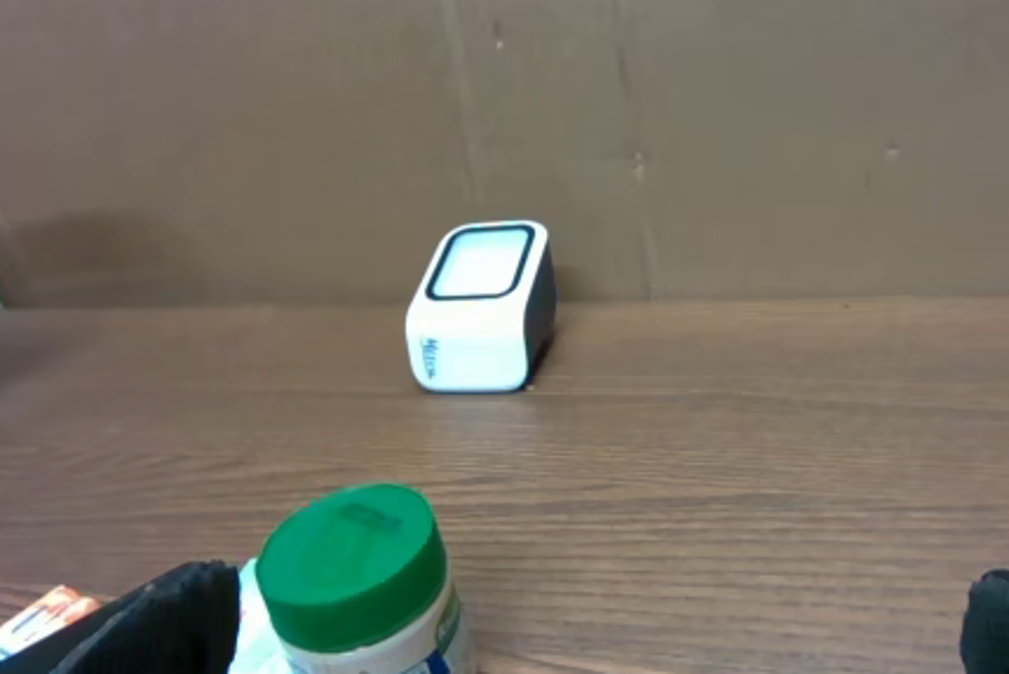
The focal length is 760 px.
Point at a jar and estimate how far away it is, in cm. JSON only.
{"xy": [353, 567], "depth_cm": 26.7}
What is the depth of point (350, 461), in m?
0.48
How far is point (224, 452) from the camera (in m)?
0.52
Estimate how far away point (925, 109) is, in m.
0.53
